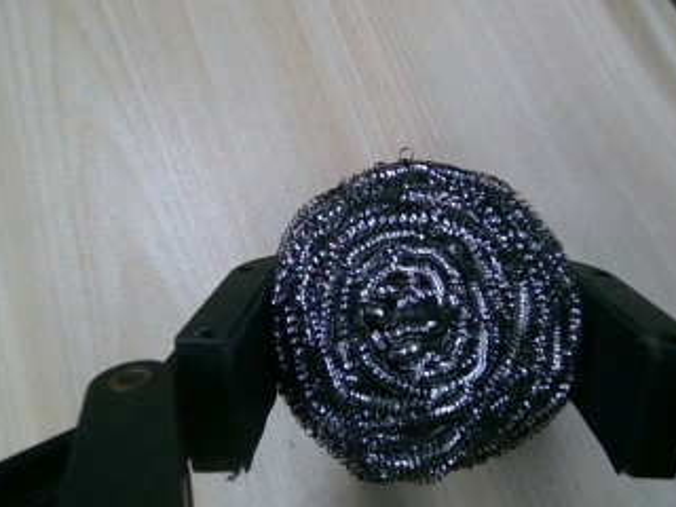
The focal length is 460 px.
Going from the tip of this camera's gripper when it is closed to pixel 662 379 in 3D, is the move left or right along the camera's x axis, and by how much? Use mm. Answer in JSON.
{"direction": "right", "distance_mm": 27}

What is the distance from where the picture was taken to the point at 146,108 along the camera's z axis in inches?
5.42

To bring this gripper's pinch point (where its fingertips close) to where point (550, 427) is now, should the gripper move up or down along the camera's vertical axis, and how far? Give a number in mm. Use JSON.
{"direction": "down", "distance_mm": 36}

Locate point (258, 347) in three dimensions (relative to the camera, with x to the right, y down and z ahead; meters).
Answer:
(-0.013, 0.015, 0.077)

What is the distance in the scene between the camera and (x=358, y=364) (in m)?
0.064

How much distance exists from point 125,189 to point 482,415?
11.5cm

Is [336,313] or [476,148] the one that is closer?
[336,313]

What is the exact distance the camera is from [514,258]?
63mm

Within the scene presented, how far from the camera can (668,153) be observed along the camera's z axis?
114 mm

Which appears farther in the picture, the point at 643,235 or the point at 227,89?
the point at 227,89

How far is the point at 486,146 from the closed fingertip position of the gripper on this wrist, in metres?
0.044

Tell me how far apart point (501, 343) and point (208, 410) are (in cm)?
4.3

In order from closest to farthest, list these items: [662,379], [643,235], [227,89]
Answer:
[662,379] < [643,235] < [227,89]

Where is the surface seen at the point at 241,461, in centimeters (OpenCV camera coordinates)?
(-1.5, 3.3, 7.3)

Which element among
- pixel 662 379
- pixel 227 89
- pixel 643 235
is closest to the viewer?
pixel 662 379

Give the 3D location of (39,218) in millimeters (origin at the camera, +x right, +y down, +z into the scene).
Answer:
(-85, -10, 137)

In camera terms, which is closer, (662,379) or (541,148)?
(662,379)

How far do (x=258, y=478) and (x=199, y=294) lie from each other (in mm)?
50

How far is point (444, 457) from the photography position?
0.064 metres

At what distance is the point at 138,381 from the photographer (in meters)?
0.066

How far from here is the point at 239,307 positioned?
0.075 m

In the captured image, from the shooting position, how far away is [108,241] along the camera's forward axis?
0.133 m

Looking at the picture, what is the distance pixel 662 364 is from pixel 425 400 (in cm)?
3.2

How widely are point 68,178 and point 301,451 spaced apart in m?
0.101

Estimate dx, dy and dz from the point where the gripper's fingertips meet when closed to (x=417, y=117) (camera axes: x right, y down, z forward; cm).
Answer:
(0.5, -4.4, 1.4)

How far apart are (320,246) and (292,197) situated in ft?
0.194

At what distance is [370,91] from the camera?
12.9 cm
